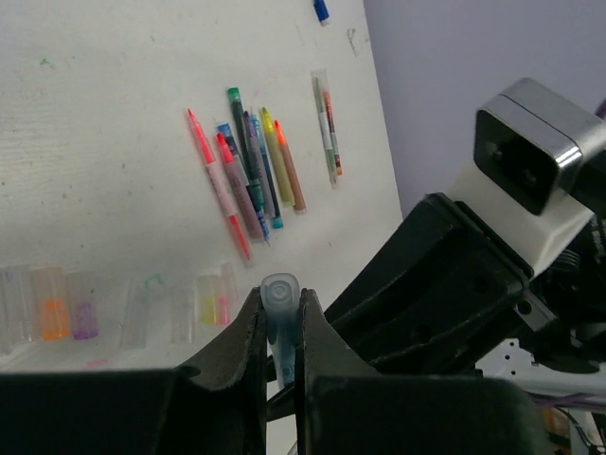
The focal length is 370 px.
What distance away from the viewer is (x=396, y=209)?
28.25 inches

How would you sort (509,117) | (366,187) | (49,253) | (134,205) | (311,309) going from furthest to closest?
(366,187)
(134,205)
(49,253)
(509,117)
(311,309)

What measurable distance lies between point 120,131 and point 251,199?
0.13 metres

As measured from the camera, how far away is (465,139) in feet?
2.26

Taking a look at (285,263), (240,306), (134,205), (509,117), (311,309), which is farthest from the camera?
(285,263)

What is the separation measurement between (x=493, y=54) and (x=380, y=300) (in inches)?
24.68

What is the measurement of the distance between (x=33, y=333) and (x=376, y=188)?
0.53m

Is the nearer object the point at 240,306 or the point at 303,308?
the point at 303,308

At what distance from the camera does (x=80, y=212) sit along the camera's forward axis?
22.0 cm

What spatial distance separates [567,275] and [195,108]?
28.5cm

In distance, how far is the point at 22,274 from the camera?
0.19m

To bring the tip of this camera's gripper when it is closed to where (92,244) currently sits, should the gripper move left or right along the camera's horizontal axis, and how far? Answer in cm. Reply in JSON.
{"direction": "left", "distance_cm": 12.5}

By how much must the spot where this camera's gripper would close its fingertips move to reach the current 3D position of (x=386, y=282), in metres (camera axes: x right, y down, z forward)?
(0.044, 0.000, 0.023)

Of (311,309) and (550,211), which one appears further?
(550,211)

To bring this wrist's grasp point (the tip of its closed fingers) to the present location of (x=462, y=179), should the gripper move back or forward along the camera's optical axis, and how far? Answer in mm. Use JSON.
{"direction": "forward", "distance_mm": 35}

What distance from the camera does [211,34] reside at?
1.068 ft

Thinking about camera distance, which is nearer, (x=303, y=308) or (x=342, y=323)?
(x=303, y=308)

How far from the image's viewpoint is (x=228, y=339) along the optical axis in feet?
0.30

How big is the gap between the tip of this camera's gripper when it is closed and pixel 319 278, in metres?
0.31

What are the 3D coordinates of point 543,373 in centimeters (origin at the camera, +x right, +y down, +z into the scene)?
(27.0, 16.5, 42.1)

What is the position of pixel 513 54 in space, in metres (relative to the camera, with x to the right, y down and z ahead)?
(0.342, -0.294, 0.610)

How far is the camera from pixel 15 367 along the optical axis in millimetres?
188

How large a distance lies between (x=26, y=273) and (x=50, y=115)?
0.09m

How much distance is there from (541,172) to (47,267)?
0.24m

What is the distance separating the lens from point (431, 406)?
0.03 metres

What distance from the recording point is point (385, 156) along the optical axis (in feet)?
2.25

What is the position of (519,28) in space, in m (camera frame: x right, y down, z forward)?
(0.344, -0.329, 0.596)
